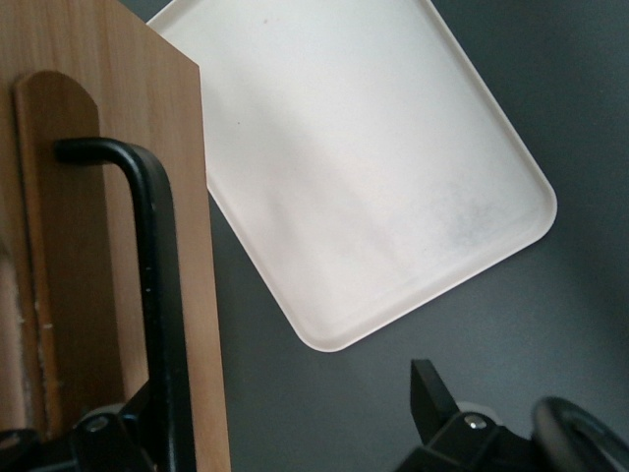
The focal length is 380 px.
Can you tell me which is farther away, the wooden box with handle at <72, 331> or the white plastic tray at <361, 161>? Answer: white plastic tray
